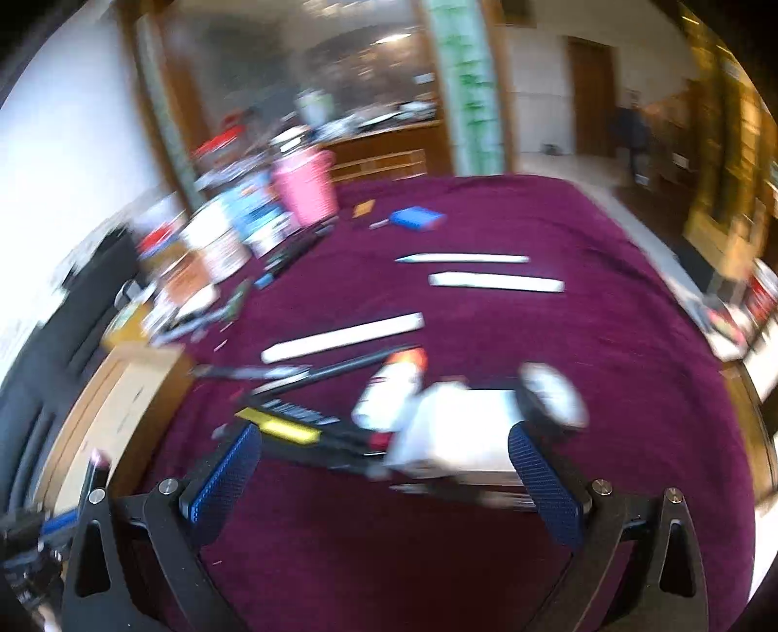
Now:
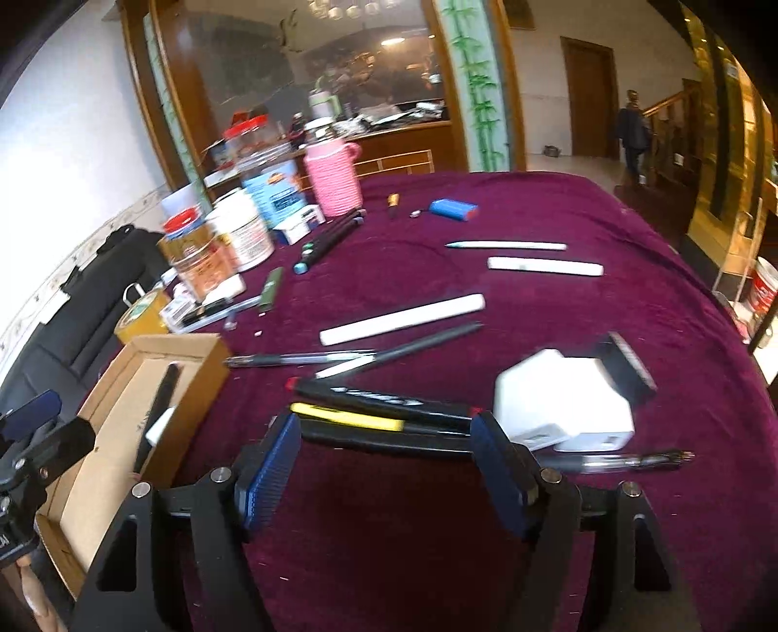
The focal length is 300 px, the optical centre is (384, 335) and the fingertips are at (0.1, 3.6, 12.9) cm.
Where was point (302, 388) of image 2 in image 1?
[245, 402]
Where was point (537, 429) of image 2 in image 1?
[421, 460]
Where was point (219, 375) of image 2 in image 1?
[183, 385]
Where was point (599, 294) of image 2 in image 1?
[548, 312]
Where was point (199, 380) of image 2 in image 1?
[163, 392]
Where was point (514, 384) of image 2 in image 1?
[419, 412]
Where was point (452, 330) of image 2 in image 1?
[385, 350]
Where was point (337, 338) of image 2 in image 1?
[278, 355]
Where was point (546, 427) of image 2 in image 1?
[431, 460]
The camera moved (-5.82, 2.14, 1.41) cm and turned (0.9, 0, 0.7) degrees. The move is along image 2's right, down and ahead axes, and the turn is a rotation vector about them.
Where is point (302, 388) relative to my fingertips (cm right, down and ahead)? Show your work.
Same point in image 1: (245, 402)
Lens distortion: too large to triangulate
Depth by eye: about 21.9 cm
Right of the camera: about -6.2 cm
Down from the camera: about 4.0 cm
Offset = (right, down, depth) - fingertips = (-6.2, 4.0, 21.9) - (0.1, 3.6, 12.9) = (-6.3, 0.4, 9.0) cm
Would the fingertips close on that exact spot? no
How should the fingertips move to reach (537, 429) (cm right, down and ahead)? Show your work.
Same point in image 1: (421, 460)
Lens distortion: too large to triangulate
Depth by eye: about 14.0 cm
Right of the camera: about 8.2 cm
Down from the camera: about 5.0 cm
Offset = (right, down, depth) - fingertips = (8.2, 5.0, 14.0) - (0.1, 3.6, 12.9) = (8.1, 1.4, 1.1) cm
Would the fingertips close on that exact spot? no
